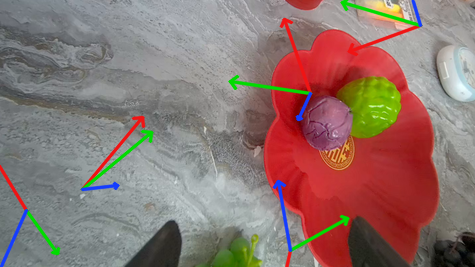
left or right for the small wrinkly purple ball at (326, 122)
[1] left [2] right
2

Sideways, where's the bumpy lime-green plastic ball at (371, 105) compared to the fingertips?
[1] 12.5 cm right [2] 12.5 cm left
1

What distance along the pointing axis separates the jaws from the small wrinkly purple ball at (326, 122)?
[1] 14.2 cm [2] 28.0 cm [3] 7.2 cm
1

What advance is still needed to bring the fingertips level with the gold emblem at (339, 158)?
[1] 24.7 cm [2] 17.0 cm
2

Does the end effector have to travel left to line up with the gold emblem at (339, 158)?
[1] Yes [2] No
2

